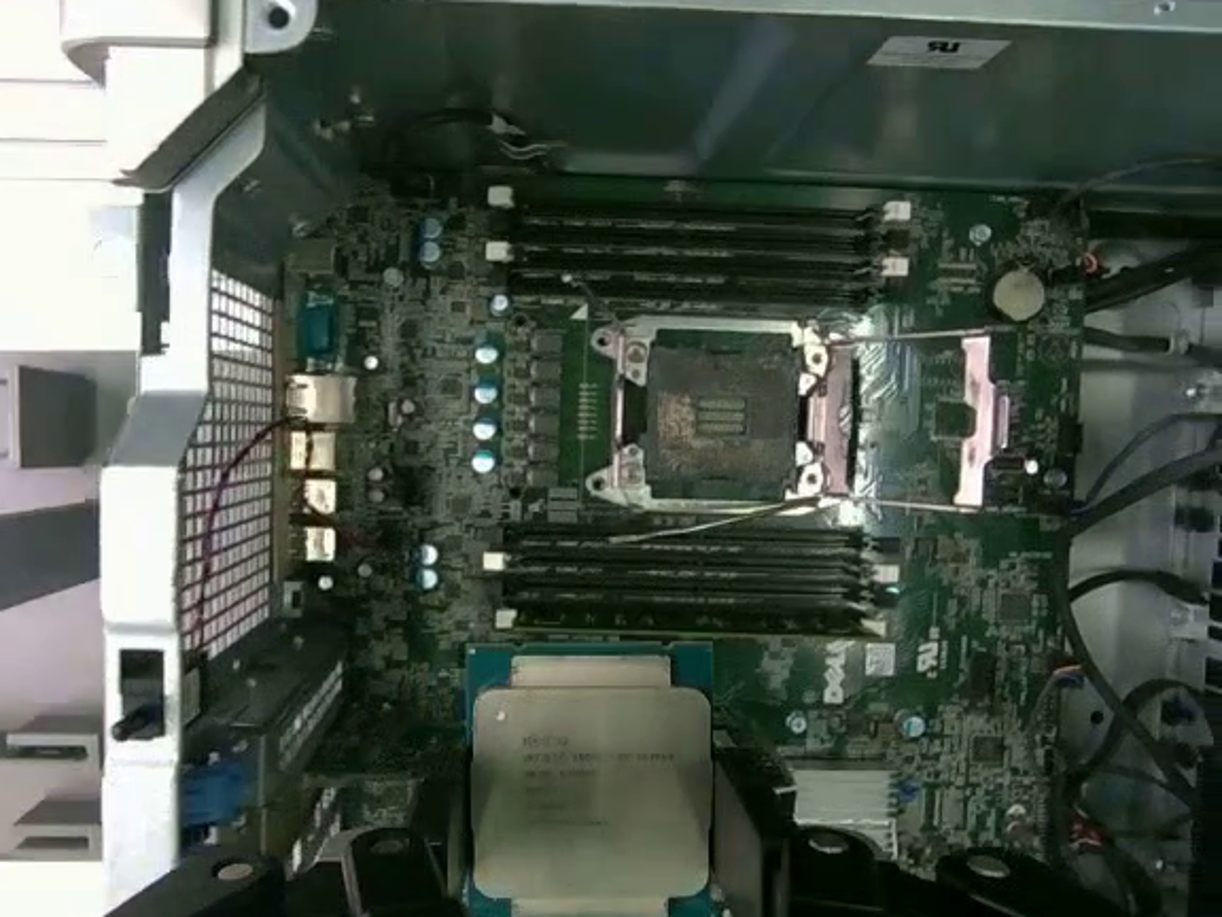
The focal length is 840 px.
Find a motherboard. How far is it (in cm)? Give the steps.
Location: (758, 421)
Endpoints: (293, 504), (1060, 537)
Span in the image = sqrt((1060 - 293)^2 + (537 - 504)^2) = 768 px
Physical span ≈ 30.3 cm
Depth = focal length * physical span / span in the image = 840 * 30.3 / 768 = 33.1 cm
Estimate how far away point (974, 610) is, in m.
0.335
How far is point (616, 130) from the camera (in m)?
0.284
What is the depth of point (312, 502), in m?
0.314
